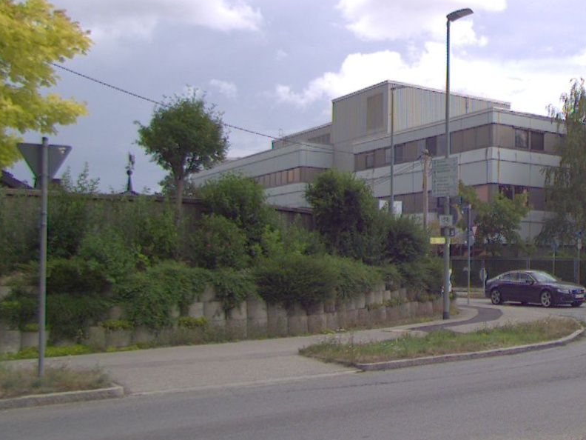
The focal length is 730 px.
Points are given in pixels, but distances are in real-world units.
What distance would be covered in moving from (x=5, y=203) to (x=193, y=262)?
3.85 meters

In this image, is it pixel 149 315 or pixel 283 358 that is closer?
pixel 283 358

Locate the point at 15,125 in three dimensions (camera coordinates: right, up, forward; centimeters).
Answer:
(-336, 111, 1012)

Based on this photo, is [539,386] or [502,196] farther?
[502,196]

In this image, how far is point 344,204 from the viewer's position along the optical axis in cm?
2116

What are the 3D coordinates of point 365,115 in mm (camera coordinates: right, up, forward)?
(7790, 10436, 76976)

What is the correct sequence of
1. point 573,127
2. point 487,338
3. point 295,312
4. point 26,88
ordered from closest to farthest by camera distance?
point 26,88
point 487,338
point 295,312
point 573,127

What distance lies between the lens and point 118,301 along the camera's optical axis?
15.8m

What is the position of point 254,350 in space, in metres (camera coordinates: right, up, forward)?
(-0.60, -2.12, 12.65)

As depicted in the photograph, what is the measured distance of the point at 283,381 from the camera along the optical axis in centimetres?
916

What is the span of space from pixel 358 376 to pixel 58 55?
5.06 m

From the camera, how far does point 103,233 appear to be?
16285 mm

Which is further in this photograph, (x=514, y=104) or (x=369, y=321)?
(x=514, y=104)

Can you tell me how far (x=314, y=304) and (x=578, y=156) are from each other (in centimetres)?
3720

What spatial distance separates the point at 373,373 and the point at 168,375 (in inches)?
104

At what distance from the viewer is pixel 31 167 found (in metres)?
9.58

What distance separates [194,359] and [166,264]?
16.4 feet

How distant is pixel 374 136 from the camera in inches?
2679

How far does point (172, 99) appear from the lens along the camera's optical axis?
1826cm

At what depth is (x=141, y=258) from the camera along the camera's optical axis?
17404 millimetres

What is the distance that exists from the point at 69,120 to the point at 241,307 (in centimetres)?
725

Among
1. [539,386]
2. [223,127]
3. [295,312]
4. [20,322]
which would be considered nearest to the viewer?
[539,386]

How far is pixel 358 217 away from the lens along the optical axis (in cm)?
2264
